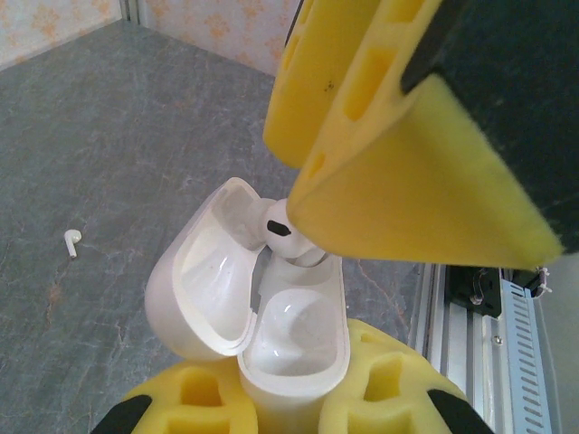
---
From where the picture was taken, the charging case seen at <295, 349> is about 7 cm away.
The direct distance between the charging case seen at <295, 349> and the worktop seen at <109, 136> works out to 53 cm.
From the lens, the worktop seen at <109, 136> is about 51 cm away.
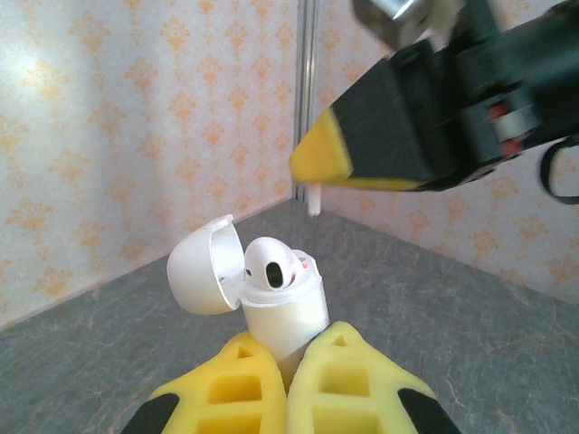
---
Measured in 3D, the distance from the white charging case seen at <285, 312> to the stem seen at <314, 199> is 12 cm.
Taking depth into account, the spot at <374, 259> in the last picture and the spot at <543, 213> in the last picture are 32 cm apart.
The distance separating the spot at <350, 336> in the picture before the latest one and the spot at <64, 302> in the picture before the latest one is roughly 36 cm.
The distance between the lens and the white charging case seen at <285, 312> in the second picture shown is 8 cm.
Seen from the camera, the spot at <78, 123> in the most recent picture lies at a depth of 54 cm.
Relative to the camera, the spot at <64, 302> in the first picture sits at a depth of 35 cm.
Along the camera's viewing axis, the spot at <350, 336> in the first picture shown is 8 cm out.
